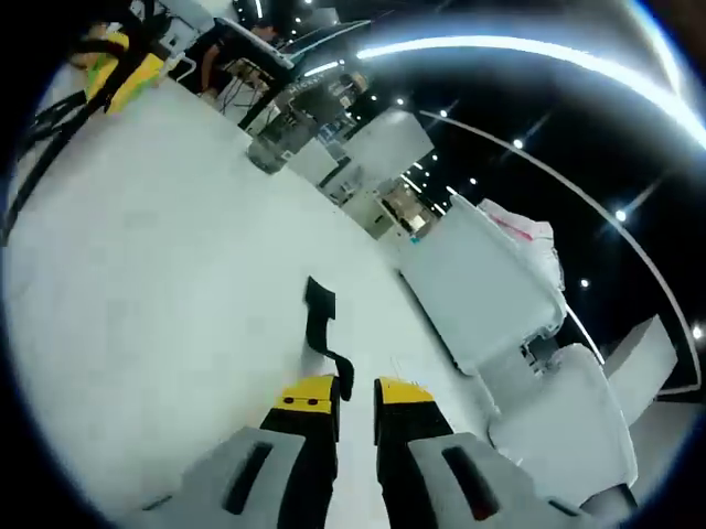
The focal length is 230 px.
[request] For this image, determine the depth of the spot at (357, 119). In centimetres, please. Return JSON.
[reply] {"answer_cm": 471.6}
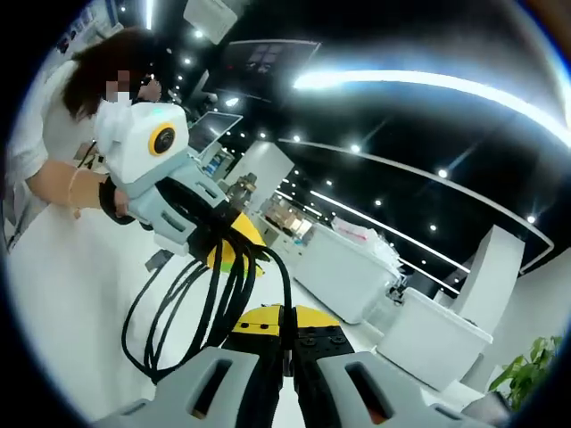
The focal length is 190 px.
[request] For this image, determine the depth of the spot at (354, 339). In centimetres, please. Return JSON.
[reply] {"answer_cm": 49.9}
